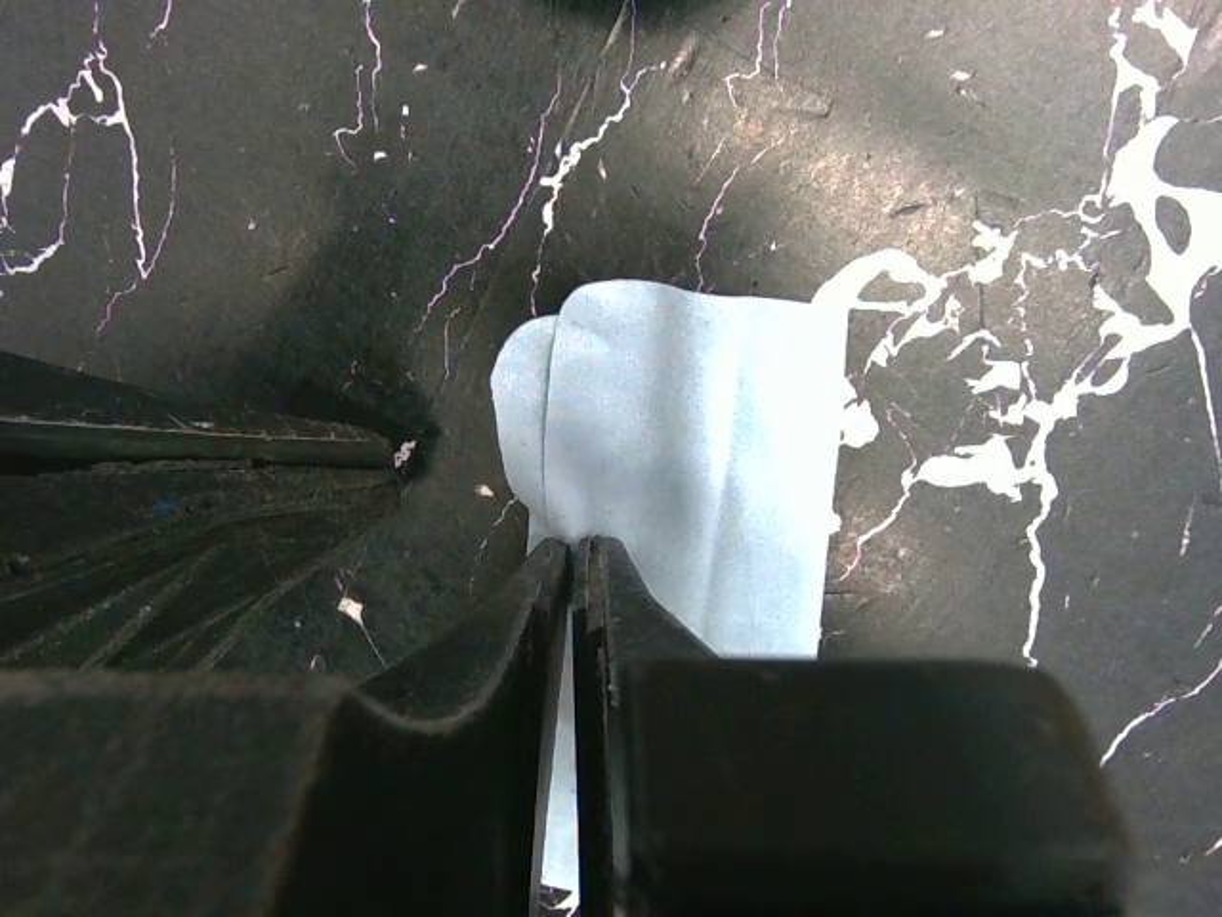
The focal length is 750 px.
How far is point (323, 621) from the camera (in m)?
0.167
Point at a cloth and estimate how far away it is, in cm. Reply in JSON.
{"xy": [669, 419], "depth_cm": 14.1}
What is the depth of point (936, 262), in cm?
12.9
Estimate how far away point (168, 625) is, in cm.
11.2
